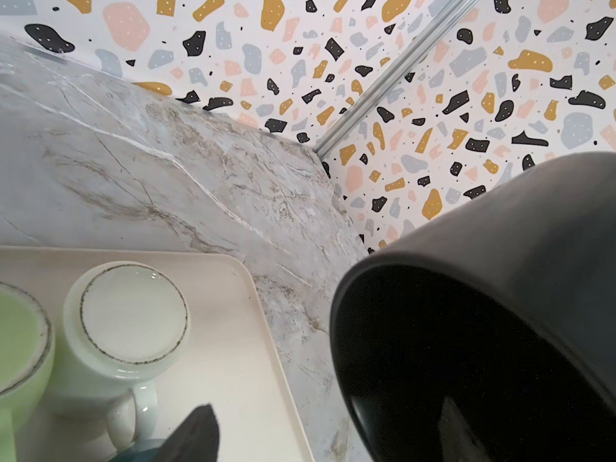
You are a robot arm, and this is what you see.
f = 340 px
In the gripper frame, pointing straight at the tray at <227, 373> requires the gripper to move down.
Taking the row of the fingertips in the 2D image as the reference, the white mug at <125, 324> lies above it.
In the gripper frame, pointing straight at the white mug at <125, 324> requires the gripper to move down.
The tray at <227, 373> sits 11.4 in from the gripper's fingertips.
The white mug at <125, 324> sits 7.4 in from the gripper's fingertips.
